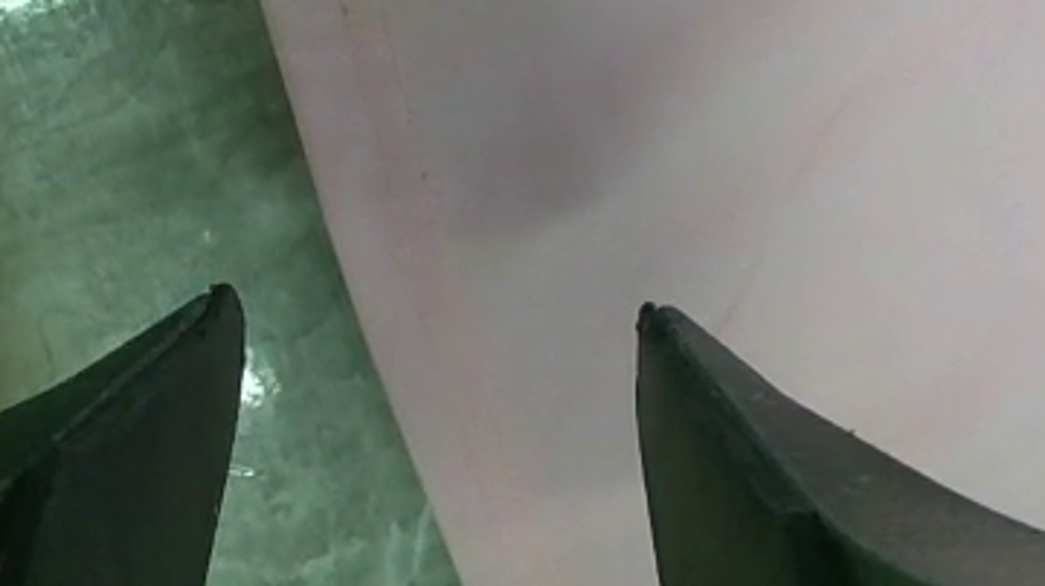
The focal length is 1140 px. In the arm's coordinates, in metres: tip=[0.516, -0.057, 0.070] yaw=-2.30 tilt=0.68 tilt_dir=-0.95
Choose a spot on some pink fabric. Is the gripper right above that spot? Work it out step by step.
Pink fabric: pixel (921, 13)
Where the gripper would land: (397, 228)
Offset right in the image ≈ 0.096 m
Offset up in the image ≈ 0.037 m
Image right, in the arm's axes = (cos(yaw), sin(yaw)) = (cos(-2.30), sin(-2.30)) = (-0.666, -0.746)
Image up, in the arm's axes = (-sin(yaw), cos(yaw)) = (0.746, -0.666)
Move = offset right · image right + offset up · image up = 0.096 · (-0.666, -0.746) + 0.037 · (0.746, -0.666) = (-0.036, -0.096) m
Goal = tip + move = (0.516, -0.057) + (-0.036, -0.096) = (0.480, -0.153) m
Length of the move = √((-0.036)² + (-0.096)²) = 0.103 m
Lined up (within 0.02 m)? 0.103 ≥ 0.02, so no
